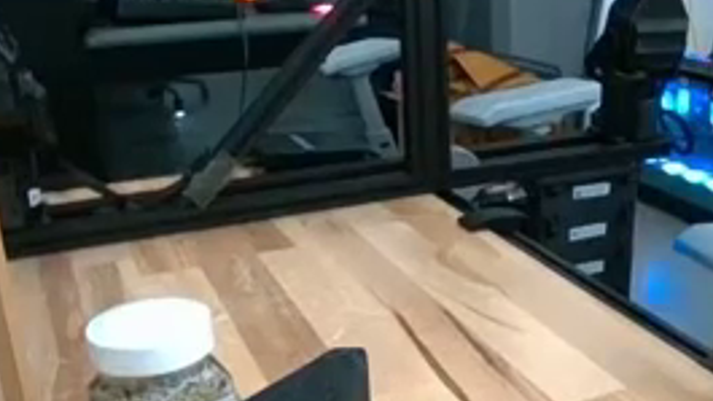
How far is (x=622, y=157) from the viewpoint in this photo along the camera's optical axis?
77.8cm

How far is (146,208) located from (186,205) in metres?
0.03

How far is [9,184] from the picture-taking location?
72.9 cm

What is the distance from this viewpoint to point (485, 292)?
0.60 metres

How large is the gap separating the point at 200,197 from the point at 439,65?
24.0 centimetres

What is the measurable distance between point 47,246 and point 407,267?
303mm

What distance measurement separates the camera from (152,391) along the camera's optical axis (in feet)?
1.07

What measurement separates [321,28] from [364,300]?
10.83 inches

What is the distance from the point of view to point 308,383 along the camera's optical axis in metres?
0.09

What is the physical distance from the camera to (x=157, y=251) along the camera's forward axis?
0.72m

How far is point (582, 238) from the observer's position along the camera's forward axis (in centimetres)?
79.1

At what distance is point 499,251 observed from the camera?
66.6 cm

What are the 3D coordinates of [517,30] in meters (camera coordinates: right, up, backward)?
(0.253, 0.264, -1.350)

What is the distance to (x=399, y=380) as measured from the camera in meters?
0.49

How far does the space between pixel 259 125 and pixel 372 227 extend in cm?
13.4

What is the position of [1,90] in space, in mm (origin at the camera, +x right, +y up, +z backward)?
(-256, 80, -684)

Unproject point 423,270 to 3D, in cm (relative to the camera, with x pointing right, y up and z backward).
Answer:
(5.1, -5.2, -64.3)

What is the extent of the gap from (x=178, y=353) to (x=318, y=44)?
486mm
